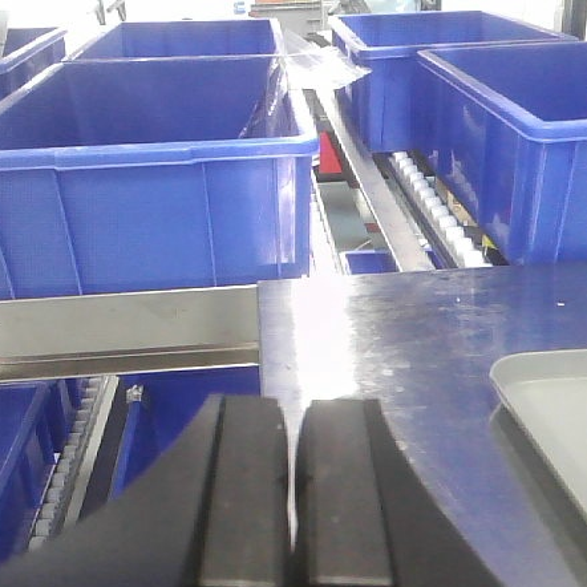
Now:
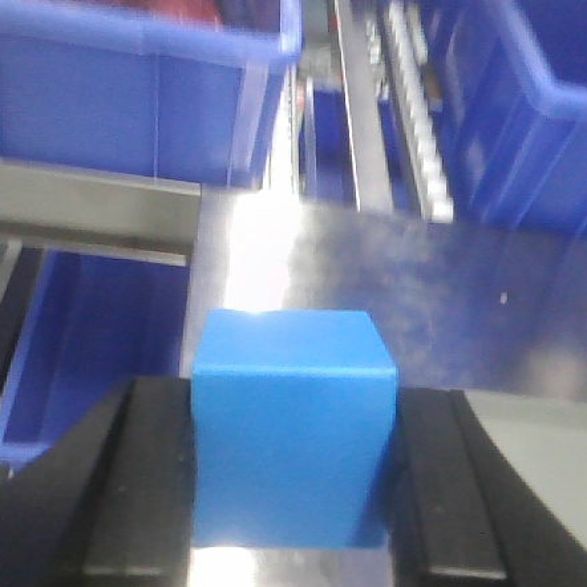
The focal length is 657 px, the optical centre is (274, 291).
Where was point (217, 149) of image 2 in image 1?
[265, 245]
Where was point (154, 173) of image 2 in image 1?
[214, 281]
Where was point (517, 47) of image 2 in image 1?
[503, 109]
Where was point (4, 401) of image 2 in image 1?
hidden
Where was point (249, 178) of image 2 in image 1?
[296, 270]
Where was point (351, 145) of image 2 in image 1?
[384, 235]
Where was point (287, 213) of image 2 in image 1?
[337, 284]
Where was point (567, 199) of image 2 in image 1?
out of view
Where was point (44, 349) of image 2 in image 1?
hidden
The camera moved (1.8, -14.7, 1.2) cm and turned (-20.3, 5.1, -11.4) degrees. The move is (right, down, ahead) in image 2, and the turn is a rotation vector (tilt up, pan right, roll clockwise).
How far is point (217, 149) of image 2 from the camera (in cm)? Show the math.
Same point in image 1: (265, 245)
Lens distortion: small
With the camera's turn undone = (265, 245) rotated by (20.3, -5.1, 11.4) degrees = (238, -12)
Disparity in y = -12 - 149 = -161 px
Pixels from centre = -12 - 291 = -303 px
Depth = (focal length × move down - pixels from centre × move ahead) / disparity = (657 × (-14.7) - (-303) × 1.2) / (-161) = (-9657.9 - (-363.6)) / (-161) = -9294.3 / (-161) = 57.7 cm
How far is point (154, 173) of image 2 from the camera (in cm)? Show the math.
Same point in image 1: (214, 281)
Lens distortion: small
With the camera's turn undone = (214, 281) rotated by (20.3, -5.1, 11.4) degrees = (175, 17)
Disparity in y = 17 - 173 = -156 px
Pixels from centre = 17 - 291 = -274 px
Depth = (focal length × move down - pixels from centre × move ahead) / disparity = (657 × (-14.7) - (-274) × 1.2) / (-156) = (-9657.9 - (-328.8)) / (-156) = -9329.1 / (-156) = 59.8 cm
